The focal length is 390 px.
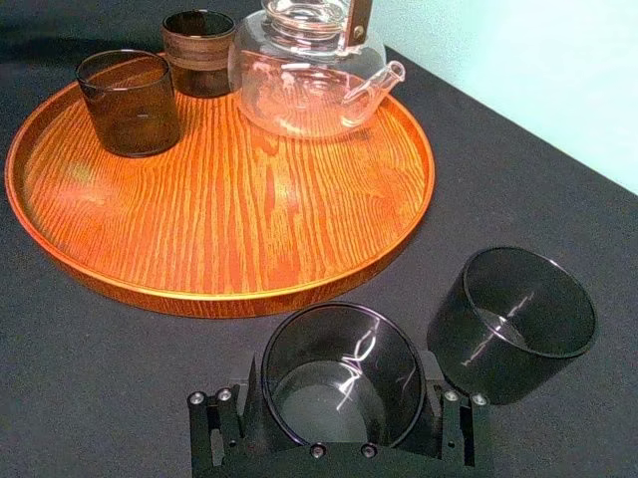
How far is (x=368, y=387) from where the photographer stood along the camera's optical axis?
0.192 m

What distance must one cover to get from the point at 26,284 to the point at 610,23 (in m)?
0.481

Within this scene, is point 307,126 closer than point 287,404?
No

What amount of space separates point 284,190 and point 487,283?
15.9 cm

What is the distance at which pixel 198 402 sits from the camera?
14.8 centimetres

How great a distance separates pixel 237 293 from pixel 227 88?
241 mm

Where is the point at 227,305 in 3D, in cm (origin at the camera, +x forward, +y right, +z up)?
(21.7, -5.2, -3.3)

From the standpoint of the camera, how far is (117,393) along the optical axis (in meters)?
0.194

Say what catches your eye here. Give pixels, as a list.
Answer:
- clear glass teapot (309, 80)
- smoky glass (130, 100)

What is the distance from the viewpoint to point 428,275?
0.867ft

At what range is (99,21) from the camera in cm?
49.2

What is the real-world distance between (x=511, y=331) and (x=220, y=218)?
20.5 centimetres

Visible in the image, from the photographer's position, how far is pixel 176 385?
0.200 metres

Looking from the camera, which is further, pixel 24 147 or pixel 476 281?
pixel 24 147

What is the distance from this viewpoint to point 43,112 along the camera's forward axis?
323mm

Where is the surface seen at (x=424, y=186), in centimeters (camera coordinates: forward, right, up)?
(31.8, 8.3, 4.7)

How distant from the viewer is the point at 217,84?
0.375 metres

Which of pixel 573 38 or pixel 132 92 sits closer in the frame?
pixel 132 92
